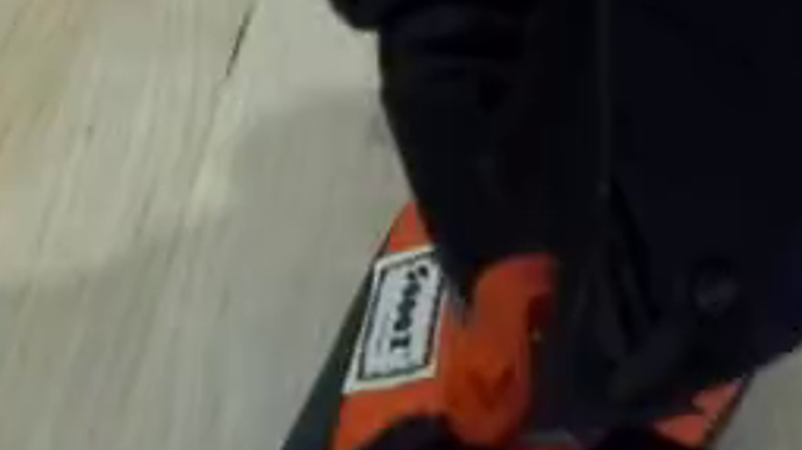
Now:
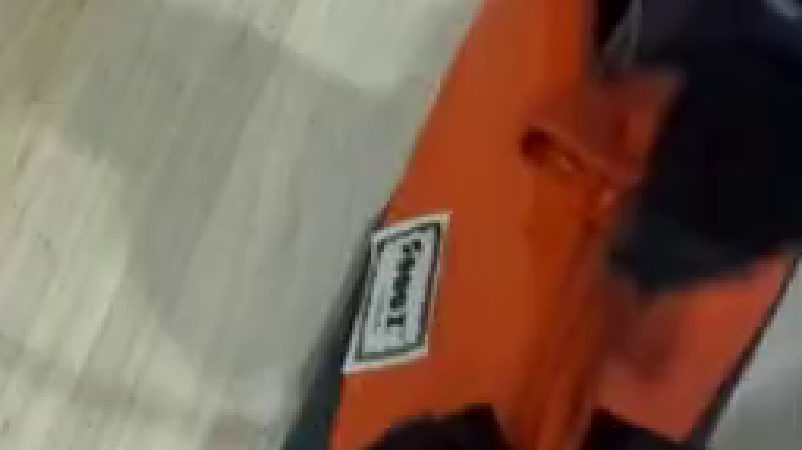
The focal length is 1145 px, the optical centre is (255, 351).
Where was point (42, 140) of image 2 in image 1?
out of view
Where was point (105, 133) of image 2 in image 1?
[9, 337]
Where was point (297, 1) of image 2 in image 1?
[197, 173]
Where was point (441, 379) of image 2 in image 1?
out of view
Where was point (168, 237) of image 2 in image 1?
[84, 444]
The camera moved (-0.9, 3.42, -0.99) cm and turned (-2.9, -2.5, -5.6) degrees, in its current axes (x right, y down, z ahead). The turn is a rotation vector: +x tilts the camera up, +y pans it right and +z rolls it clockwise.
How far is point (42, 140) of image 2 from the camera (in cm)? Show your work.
Match in image 1: out of view, so can't triangulate
Estimated depth ≈ 30.6 cm
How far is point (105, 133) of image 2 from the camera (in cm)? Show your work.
Match in image 1: (9, 337)
Lens distortion: small
With the camera's turn undone = (9, 337) rotated by (2.9, 2.5, 5.6) degrees = (66, 258)
Disparity in y = 258 − 133 = 125 px
Pixels from centre = 258 − 351 = -93 px
Depth = (focal length × move down − pixels from centre × move ahead) / disparity = (1145 × 3.42 − (-93) × (-0.99)) / 125 = (3915.9 − 92.07) / 125 = 3823.83 / 125 = 30.6 cm
